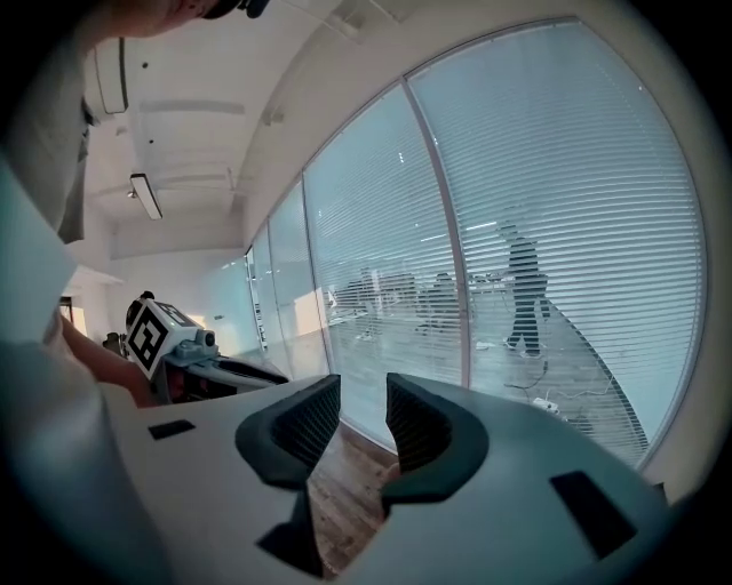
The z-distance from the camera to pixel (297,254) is 1.6 m.
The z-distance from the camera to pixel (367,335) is 1.1 m.
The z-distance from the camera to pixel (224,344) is 3.1 m.
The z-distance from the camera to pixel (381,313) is 1.0 m.
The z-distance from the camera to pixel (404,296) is 0.8 m.
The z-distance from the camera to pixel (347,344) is 1.2 m.
